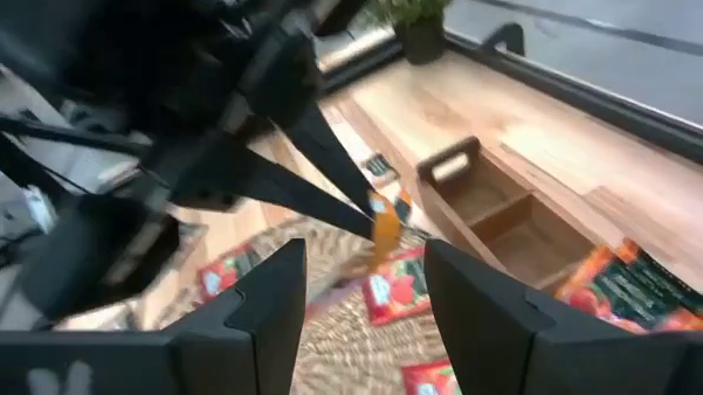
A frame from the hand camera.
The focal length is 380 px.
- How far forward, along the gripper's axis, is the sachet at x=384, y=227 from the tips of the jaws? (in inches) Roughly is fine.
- 1 inch.
